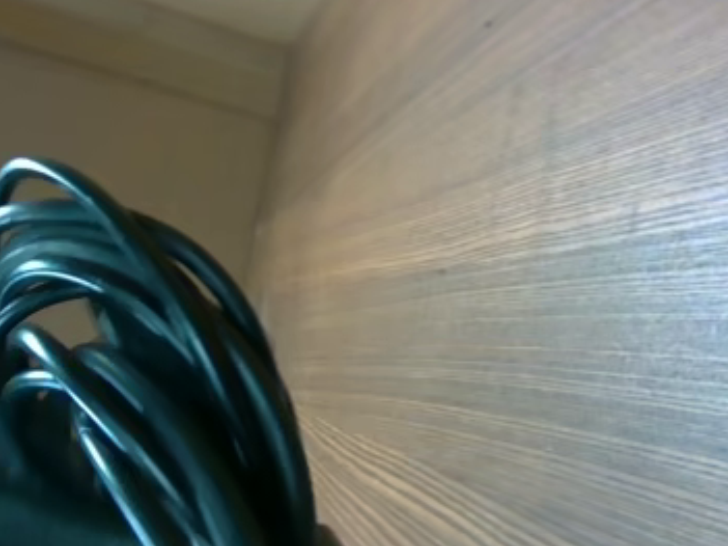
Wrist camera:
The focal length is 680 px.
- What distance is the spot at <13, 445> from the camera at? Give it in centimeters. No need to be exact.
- 13 cm
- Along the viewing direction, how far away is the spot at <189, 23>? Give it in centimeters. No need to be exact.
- 94 cm
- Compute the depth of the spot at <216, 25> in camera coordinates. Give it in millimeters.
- 954 mm
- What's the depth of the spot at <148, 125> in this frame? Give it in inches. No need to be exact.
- 36 in
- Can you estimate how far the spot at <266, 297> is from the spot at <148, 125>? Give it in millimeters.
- 315 mm
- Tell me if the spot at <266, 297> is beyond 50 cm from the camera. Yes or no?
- yes
